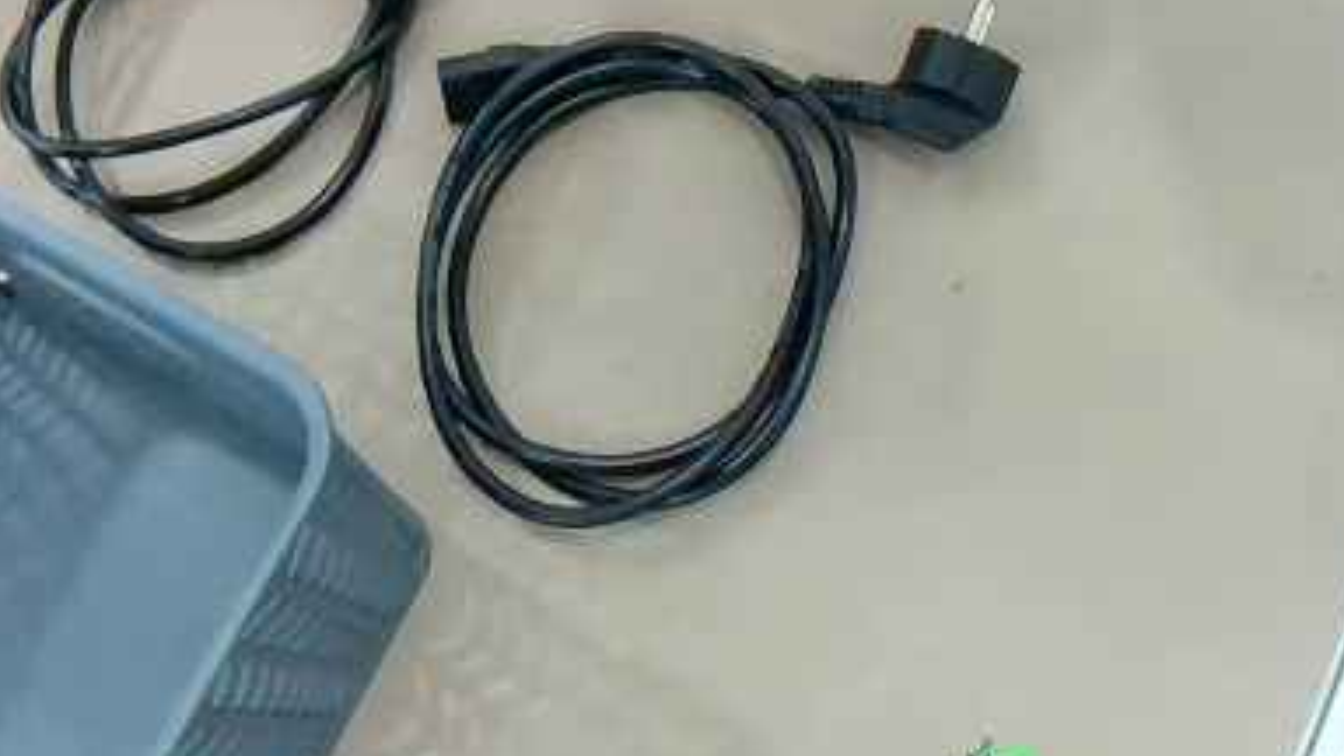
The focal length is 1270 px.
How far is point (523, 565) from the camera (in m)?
0.393
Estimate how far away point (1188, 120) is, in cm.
40.0
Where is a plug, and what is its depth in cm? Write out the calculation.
Position in the image: (950, 92)
Endpoints: (907, 51), (956, 148)
Apparent size = √((956 − 907)² + (148 − 51)²) = 109 px
Actual size ≈ 3.5 cm
Depth = focal length × actual size ÷ apparent size = 1270 × 3.5 ÷ 109 = 40.8 cm
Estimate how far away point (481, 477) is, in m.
0.384
